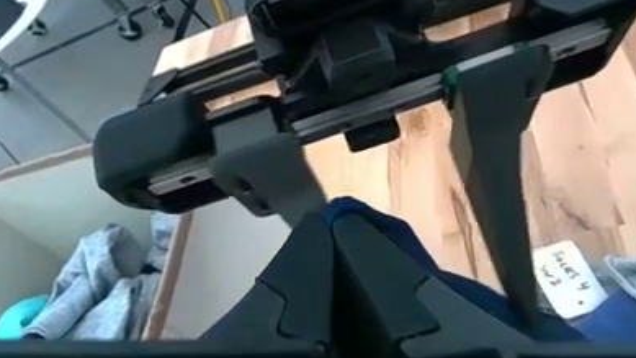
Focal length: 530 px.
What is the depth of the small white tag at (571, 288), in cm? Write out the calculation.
Physical size ≈ 5.0 cm
Endpoints: (547, 247), (586, 313)
Size in pixels = √((586 − 547)² + (313 − 247)²) = 77 px
Distance from the camera = focal length × physical size ÷ size in pixels = 530 × 5.0 ÷ 77 = 34.4 cm
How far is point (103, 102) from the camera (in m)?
2.743
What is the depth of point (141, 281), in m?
0.370
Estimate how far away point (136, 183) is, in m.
0.179
